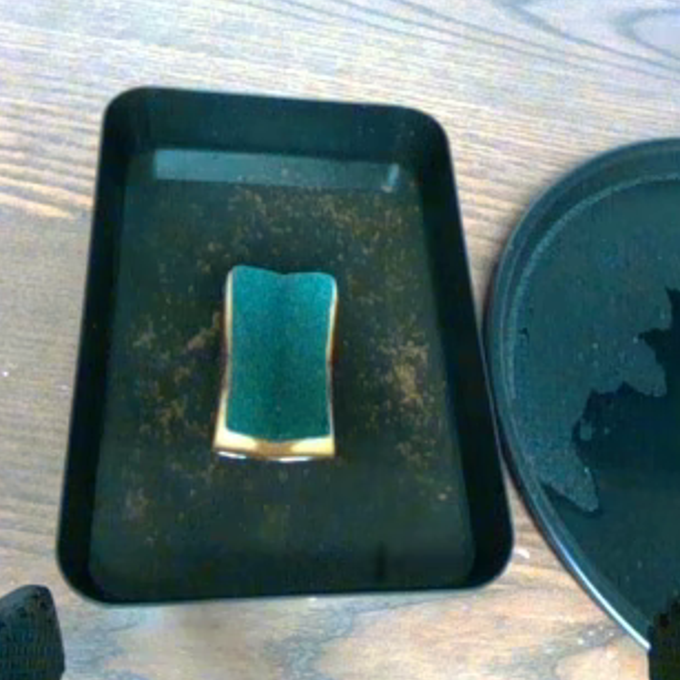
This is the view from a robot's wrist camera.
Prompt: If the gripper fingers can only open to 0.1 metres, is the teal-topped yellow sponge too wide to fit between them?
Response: no

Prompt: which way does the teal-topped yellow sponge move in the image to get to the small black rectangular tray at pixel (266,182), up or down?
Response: up

